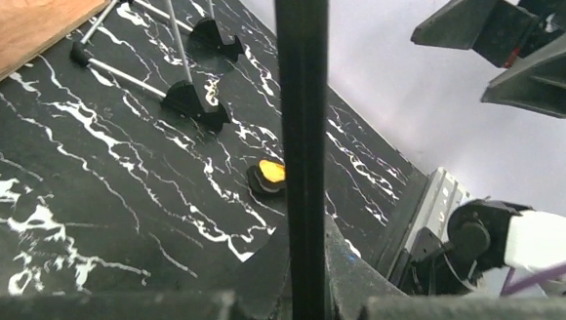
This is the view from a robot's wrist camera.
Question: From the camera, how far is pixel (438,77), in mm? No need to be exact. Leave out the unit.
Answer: 671

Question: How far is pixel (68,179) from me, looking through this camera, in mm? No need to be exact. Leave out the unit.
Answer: 351

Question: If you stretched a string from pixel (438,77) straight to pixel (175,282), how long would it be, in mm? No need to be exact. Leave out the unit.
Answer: 526

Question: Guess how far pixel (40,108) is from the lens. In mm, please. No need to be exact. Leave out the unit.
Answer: 380

